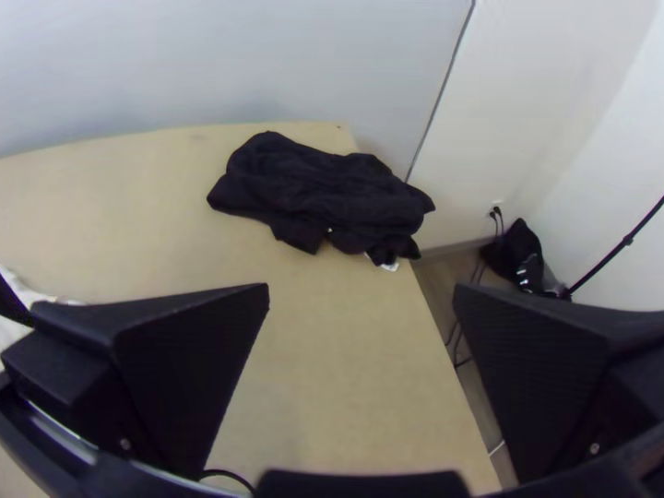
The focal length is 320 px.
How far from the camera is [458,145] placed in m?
0.904

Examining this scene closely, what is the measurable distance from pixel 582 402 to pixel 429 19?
745 millimetres

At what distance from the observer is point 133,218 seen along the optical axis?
16.50 inches

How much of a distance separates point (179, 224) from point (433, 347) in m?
0.390

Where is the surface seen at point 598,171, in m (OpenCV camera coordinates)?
(1.218, -0.323, 1.044)

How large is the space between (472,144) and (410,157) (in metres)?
0.228

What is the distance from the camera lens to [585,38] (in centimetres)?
59.6

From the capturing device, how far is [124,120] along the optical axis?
547 mm

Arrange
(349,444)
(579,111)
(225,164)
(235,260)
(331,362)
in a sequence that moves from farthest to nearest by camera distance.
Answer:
(579,111)
(225,164)
(235,260)
(331,362)
(349,444)

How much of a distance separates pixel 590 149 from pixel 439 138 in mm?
902

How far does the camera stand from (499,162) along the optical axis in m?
1.037

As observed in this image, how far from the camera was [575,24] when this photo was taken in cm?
55.3

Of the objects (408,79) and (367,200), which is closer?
(367,200)

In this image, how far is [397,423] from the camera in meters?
0.317

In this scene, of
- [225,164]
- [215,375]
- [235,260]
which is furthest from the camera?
[225,164]

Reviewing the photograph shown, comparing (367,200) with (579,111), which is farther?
(579,111)

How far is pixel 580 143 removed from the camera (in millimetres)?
1074

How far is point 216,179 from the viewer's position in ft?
1.611

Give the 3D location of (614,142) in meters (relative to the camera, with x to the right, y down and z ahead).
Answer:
(1.234, -0.430, 0.914)

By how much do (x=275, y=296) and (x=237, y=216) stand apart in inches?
5.57

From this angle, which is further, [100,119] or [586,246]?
[586,246]

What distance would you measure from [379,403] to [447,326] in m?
1.133

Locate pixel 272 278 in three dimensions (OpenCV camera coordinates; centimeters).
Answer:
(-7.7, 3.8, 40.7)
